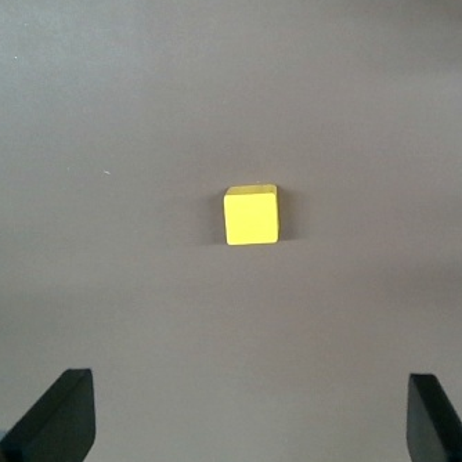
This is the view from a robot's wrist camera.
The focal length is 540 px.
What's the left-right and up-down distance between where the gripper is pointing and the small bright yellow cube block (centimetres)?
left by 2.5, up by 0.7
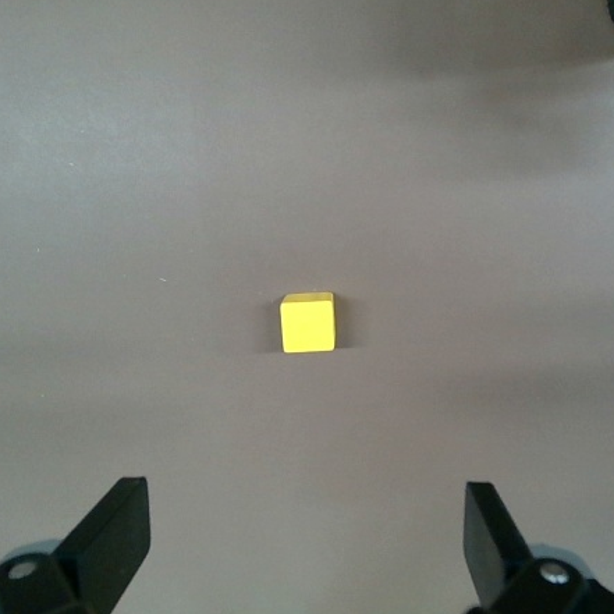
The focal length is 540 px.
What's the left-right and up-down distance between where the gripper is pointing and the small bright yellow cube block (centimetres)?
left by 2.3, up by 0.7
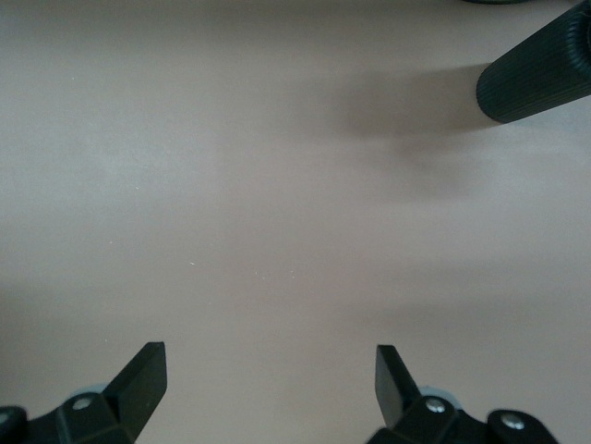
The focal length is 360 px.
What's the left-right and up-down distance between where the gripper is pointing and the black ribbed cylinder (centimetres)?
right by 29.6, up by 20.2
